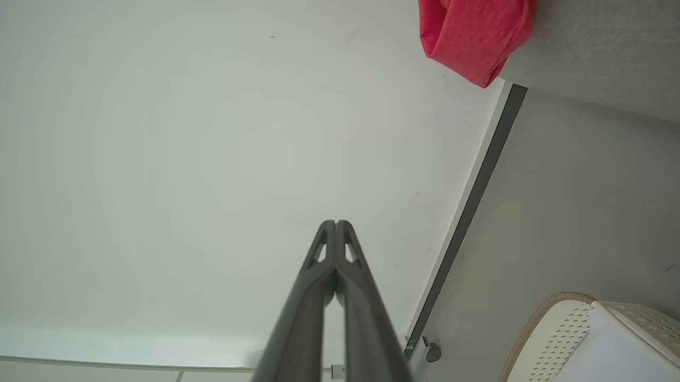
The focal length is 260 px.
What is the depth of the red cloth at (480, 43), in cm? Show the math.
Actual size ~ 7.4 cm
Endpoints: (422, 43), (521, 43)
Size in the image = 521 - 422 = 99 px
Depth = focal length * actual size / size in the image = 260 * 7.4 / 99 = 19.4 cm
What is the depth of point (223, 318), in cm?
95.1
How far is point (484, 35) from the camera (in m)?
0.181
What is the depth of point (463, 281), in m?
0.817
